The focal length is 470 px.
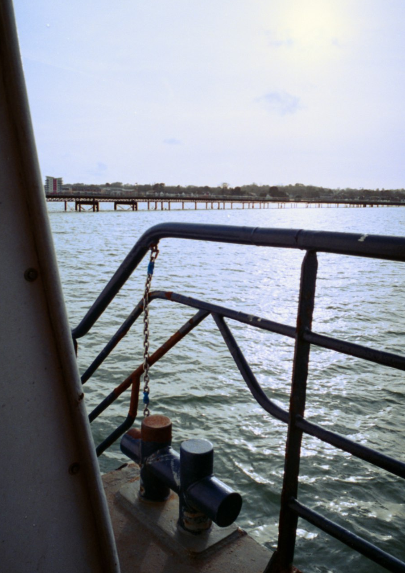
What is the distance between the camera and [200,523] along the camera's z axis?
2.16 m

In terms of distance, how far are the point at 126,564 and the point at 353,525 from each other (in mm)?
4052

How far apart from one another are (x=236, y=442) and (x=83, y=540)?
616cm

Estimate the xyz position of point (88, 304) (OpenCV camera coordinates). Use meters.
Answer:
(-3.81, 0.60, 15.76)

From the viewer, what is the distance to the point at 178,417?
25.5ft

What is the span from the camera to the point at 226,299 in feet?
58.2

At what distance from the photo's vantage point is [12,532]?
0.98 m

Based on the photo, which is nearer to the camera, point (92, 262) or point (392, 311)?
point (392, 311)

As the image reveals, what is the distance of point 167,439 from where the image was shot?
2.37m

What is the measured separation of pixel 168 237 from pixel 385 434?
644cm

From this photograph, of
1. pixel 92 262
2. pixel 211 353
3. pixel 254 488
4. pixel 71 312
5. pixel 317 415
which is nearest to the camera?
pixel 254 488

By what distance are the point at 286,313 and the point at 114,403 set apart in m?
8.94

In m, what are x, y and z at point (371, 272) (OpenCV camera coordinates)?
(10.51, -0.89, 29.20)

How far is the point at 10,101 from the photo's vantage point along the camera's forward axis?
2.88 ft

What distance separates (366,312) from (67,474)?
54.2ft

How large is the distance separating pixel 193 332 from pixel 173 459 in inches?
424

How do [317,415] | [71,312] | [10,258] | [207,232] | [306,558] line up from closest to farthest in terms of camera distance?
[10,258] → [207,232] → [306,558] → [317,415] → [71,312]

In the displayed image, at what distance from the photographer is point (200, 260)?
106 ft

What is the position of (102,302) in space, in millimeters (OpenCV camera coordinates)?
(-510, 82, 2392)

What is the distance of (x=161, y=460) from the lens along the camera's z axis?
2.30 m

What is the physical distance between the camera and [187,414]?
789 cm

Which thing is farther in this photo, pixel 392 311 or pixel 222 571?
pixel 392 311
